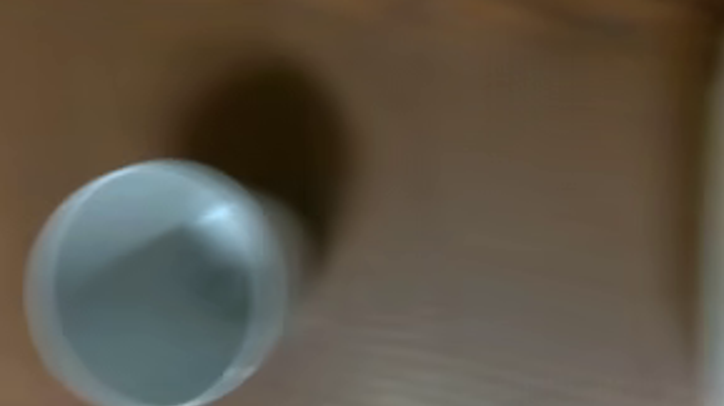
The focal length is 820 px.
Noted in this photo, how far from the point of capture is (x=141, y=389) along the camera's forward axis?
27.4 centimetres

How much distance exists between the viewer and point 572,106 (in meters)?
0.313

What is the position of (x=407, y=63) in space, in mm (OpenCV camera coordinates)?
(19, -56, 326)

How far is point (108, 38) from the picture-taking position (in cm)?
35.1

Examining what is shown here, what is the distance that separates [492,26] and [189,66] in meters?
0.125

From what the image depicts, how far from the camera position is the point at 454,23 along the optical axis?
0.321 metres

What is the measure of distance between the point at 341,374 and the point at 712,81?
188mm

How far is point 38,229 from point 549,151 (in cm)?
21.5

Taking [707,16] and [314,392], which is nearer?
[707,16]

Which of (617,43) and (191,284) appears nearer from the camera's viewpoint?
(617,43)

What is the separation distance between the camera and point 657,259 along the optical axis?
308mm

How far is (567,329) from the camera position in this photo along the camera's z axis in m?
0.316

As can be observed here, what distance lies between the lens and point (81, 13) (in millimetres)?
353

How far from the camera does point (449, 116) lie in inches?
12.72

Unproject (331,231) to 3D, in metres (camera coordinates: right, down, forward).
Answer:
(-0.011, 0.012, 0.334)

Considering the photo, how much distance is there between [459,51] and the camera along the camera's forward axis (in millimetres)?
321

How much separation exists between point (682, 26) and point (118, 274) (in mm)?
229

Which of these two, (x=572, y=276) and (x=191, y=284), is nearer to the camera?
(x=572, y=276)

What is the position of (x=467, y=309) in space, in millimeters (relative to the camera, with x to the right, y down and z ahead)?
(43, 42, 324)

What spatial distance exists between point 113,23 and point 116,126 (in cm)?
4.2

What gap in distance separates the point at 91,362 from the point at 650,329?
201mm
